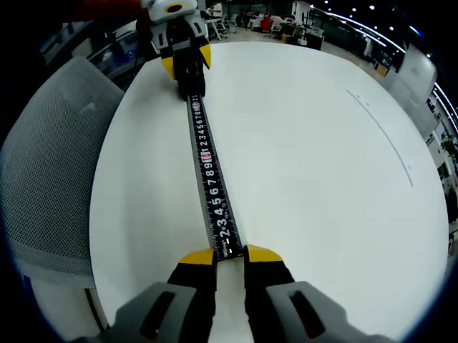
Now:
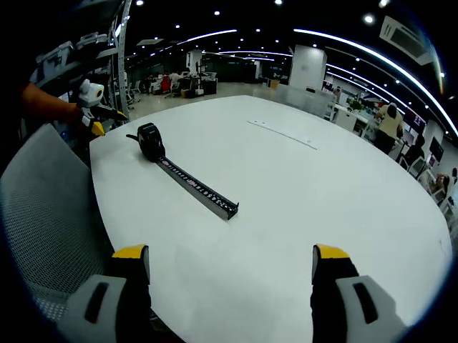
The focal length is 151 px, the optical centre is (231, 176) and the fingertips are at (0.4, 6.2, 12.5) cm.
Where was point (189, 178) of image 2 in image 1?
[210, 147]
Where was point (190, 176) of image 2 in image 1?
[213, 143]
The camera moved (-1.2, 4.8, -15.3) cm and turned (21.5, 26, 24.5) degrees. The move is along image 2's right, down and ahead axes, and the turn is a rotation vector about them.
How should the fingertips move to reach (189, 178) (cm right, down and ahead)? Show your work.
In image 1: (210, 147)
Lens distortion: small
Without the rotation = (210, 147) rotated by (-21.5, -26, -24.5) degrees = (130, 235)
Shift in x = 130 - 189 = -59 px
Pixels from centre = 130 - 231 = -101 px
Depth = (focal length * move right - pixels from centre * move ahead) / shift = (151 * (-1.2) - (-101) * (-15.3)) / (-59) = (-181.2 - 1545.3) / (-59) = -1726.5 / (-59) = 29.3 cm
Right of the camera = (x - centre x) * depth / focal length = (189 - 231) * 29.3 / 151 = -8.1 cm
Down from the camera = (y - centre y) * depth / focal length = (178 - 176) * 29.3 / 151 = 0.4 cm
From the fingertips = (right, down, depth) - fingertips = (-8.1, 0.4, 29.3) - (0.4, 6.2, 12.5) = (-8.5, -5.8, 16.8) cm
Would the fingertips close on that exact spot? no
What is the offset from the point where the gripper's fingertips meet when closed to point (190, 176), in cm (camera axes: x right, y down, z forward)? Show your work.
In image 1: (213, 143)
Lens distortion: small
Without the rotation = (213, 143) rotated by (-21.5, -26, -24.5) degrees = (133, 228)
Shift in x = 133 - 190 = -57 px
Pixels from centre = 133 - 231 = -98 px
Depth = (focal length * move right - pixels from centre * move ahead) / shift = (151 * (-1.2) - (-98) * (-15.3)) / (-57) = (-181.2 - 1499.4) / (-57) = -1680.6 / (-57) = 29.5 cm
Right of the camera = (x - centre x) * depth / focal length = (190 - 231) * 29.5 / 151 = -8.0 cm
Down from the camera = (y - centre y) * depth / focal length = (176 - 176) * 29.5 / 151 = 0.0 cm
From the fingertips = (right, down, depth) - fingertips = (-8.0, 0.0, 29.5) - (0.4, 6.2, 12.5) = (-8.4, -6.2, 17.0) cm
Would the fingertips close on that exact spot? no
